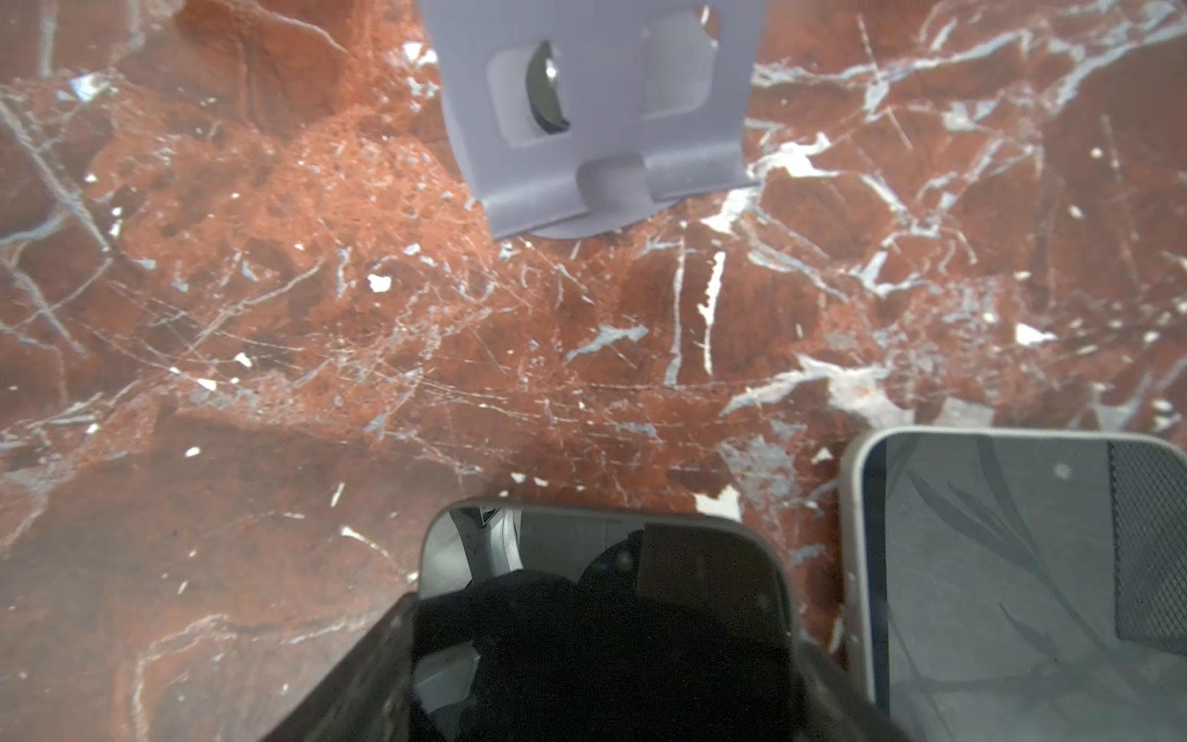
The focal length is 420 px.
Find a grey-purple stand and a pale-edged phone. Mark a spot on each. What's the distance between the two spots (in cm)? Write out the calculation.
Grey-purple stand: at (598, 115), depth ≈ 8.2 cm
Pale-edged phone: at (1003, 579), depth ≈ 8.8 cm
Gap across the image ≈ 12.3 cm
Depth gap = 8.8 - 8.2 = 0.6 cm
Total distance = sqrt(gap across the image^2 + depth gap^2) = sqrt(12.3^2 + 0.6^2) = 12.3 cm
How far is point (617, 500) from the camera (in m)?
0.10
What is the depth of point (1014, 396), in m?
0.10
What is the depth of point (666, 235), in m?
0.12
